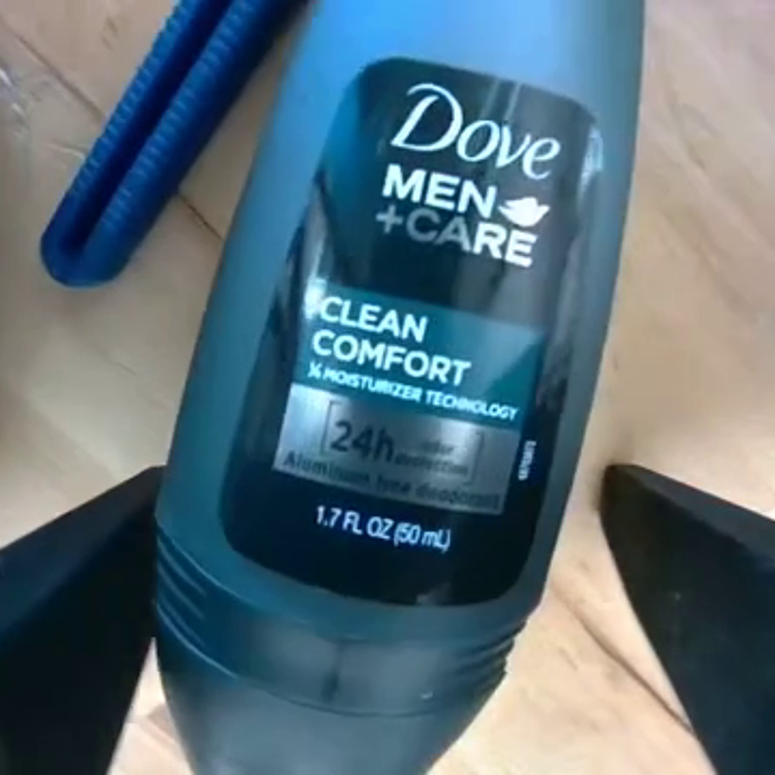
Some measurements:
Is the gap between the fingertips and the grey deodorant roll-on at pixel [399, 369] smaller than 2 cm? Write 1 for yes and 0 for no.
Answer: 0
